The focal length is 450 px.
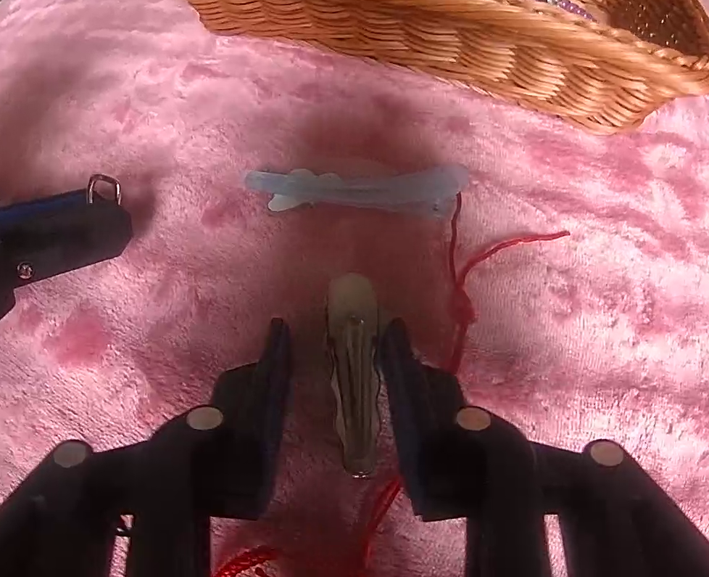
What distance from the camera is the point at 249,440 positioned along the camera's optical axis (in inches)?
3.02

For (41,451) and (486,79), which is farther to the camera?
(486,79)

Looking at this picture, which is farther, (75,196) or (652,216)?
(652,216)

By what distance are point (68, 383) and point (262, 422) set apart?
0.08 m

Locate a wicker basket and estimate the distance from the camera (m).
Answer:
(413,17), 0.149 m

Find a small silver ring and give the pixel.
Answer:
(103, 189)

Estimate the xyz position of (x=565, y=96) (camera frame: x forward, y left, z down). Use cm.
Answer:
(16.0, -8.9, -7.7)

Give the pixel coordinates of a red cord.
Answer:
(460, 279)

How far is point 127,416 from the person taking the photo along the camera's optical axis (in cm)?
11.6

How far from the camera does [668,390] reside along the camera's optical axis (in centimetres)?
11.7

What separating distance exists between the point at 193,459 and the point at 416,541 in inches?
2.55

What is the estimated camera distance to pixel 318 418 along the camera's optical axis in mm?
118

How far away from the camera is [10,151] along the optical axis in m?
0.17

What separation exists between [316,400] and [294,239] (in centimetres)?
5.4

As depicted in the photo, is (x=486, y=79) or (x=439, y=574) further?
(x=486, y=79)

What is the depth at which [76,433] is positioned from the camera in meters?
0.11

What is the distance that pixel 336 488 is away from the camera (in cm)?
10.9

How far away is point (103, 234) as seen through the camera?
0.391 ft

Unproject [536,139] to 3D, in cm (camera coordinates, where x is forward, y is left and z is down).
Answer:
(16.7, -7.6, -6.0)

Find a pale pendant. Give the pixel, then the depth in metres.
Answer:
(356, 365), 0.119 metres

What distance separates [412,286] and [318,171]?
0.06m

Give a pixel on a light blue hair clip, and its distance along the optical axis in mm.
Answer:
(362,190), 150 mm
